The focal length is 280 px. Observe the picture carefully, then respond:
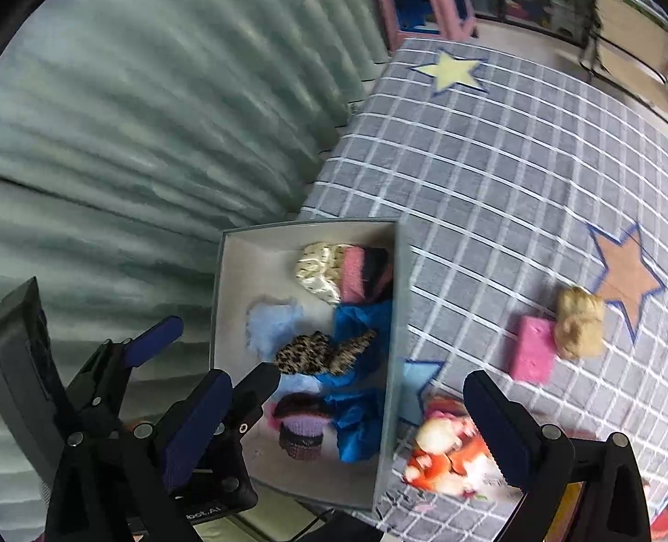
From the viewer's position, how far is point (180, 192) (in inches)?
22.54

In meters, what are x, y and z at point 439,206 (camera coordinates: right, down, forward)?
(0.123, -0.078, 0.309)

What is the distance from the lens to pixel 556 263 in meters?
0.242

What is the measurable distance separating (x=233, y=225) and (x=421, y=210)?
2.014ft

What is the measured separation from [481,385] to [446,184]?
280 mm

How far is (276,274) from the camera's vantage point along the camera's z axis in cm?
37.5

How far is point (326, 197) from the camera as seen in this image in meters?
0.367

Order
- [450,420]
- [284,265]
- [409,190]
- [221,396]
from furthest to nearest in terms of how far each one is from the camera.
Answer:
[284,265] → [409,190] → [450,420] → [221,396]

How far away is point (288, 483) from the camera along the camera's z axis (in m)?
0.238

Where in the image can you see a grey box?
[400,298]

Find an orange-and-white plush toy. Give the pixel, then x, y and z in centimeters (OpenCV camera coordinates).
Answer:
[444,453], at (10.0, 16.6, 20.2)

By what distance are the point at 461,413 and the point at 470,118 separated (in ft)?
1.175

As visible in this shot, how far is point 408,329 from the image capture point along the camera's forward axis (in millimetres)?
301

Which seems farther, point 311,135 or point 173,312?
point 311,135

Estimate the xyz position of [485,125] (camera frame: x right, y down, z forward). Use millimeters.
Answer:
(196, -197, 297)

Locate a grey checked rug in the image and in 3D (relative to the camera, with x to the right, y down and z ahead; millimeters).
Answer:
(503, 161), at (206, -140, 283)

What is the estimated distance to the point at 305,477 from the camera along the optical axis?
0.829 feet

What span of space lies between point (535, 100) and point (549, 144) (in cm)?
8.1

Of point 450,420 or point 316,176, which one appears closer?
point 450,420

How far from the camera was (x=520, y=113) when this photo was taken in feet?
0.910

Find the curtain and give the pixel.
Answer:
(115, 139)

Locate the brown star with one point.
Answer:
[626,276]

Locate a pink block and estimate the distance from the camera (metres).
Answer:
(531, 349), 0.223 metres
